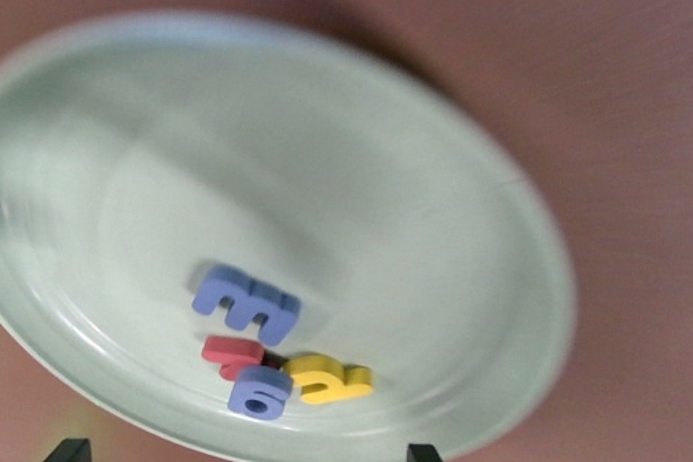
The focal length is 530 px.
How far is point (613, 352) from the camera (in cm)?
18.2
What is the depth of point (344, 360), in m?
0.211
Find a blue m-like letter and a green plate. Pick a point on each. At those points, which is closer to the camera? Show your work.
Blue m-like letter: at (244, 304), depth ~ 19.1 cm
Green plate: at (252, 153), depth ~ 15.2 cm
Compare the depths: 15.2 < 19.1
Answer: green plate
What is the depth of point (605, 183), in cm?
14.0
